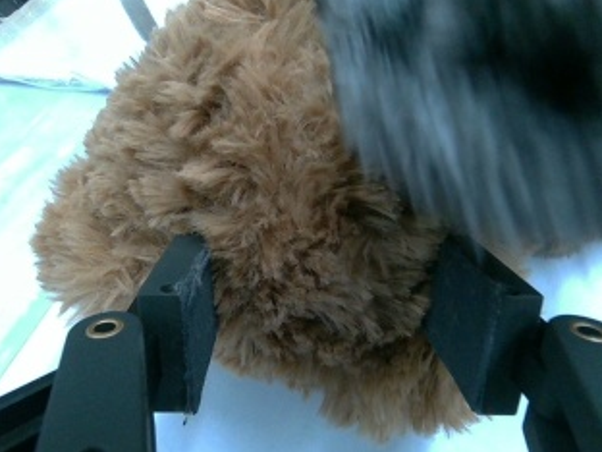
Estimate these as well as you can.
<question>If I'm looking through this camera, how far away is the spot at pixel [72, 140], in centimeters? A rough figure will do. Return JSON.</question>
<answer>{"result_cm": 27}</answer>
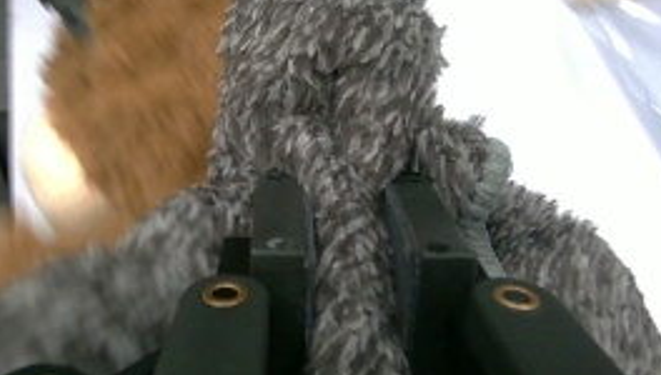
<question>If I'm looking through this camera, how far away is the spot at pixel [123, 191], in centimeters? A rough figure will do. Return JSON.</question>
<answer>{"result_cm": 14}</answer>
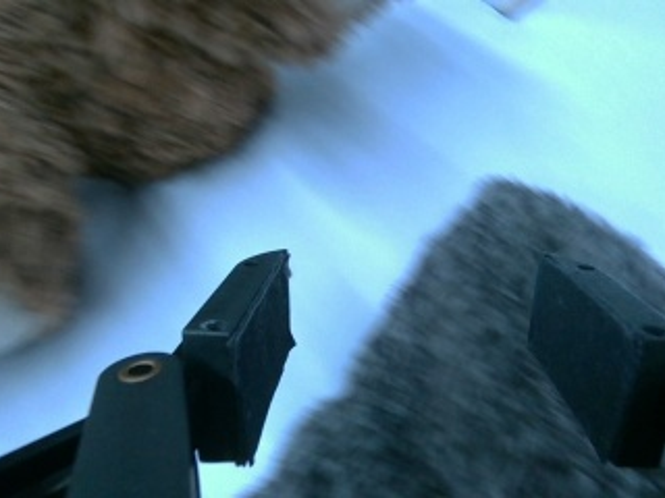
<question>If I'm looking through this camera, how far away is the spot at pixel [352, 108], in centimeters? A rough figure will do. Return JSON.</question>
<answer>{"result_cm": 20}</answer>
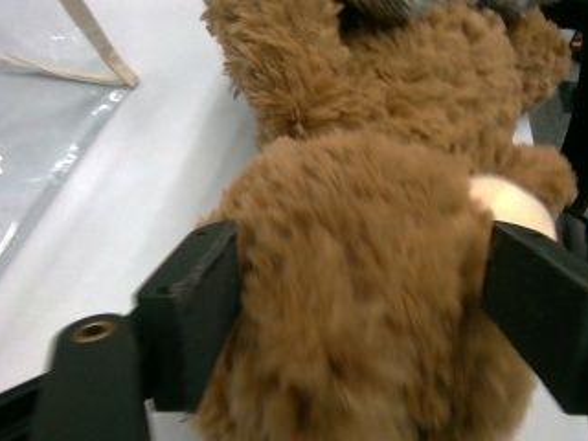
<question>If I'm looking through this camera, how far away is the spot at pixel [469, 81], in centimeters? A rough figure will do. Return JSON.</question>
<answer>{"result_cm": 17}</answer>
